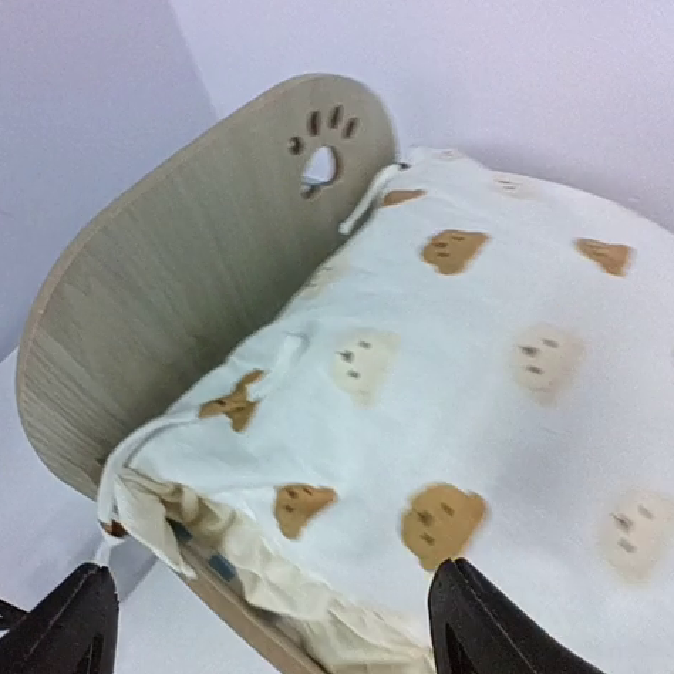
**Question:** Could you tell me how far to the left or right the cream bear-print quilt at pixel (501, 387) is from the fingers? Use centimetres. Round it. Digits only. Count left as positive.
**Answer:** -10

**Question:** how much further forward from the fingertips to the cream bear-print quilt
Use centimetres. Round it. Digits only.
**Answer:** 11

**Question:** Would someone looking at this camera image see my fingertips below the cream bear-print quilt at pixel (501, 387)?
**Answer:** yes

